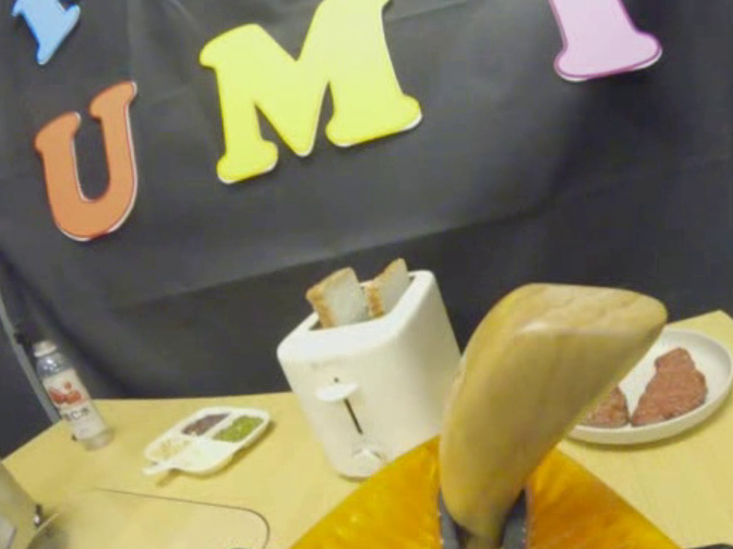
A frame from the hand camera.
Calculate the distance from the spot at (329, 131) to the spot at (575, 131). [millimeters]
The vector from the spot at (329, 131) to the spot at (575, 131) has a length of 370 mm.
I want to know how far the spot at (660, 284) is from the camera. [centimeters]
From the lens, the spot at (660, 284) is about 60.2 cm away.
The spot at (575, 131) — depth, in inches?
The spot at (575, 131) sits 23.0 in from the camera.
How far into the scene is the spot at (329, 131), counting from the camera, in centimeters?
The camera is separated from the spot at (329, 131) by 71.3 cm.
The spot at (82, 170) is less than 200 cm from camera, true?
Yes
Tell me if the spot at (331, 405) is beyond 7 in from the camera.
Yes
